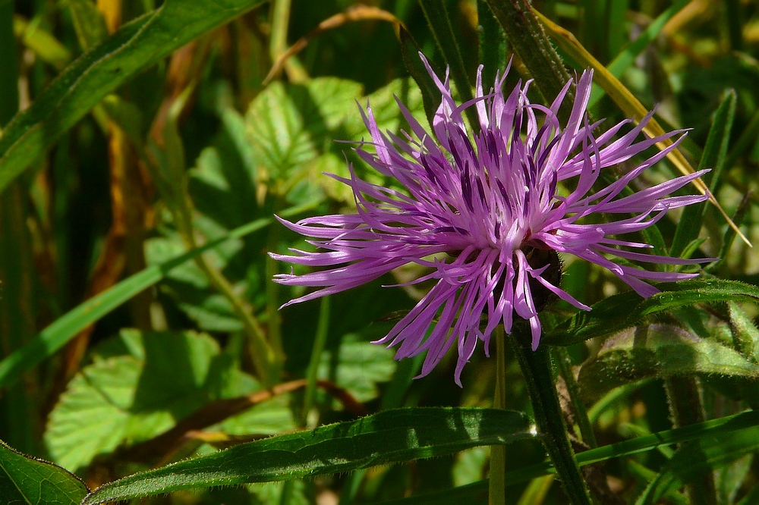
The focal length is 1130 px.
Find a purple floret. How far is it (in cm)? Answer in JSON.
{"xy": [486, 214], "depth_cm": 11.4}
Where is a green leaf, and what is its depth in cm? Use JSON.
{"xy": [143, 393], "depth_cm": 17.4}
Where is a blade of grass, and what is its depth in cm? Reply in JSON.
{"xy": [628, 107], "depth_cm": 13.6}
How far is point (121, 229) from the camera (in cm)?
20.0
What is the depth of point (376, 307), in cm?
18.4
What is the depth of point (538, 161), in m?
0.118
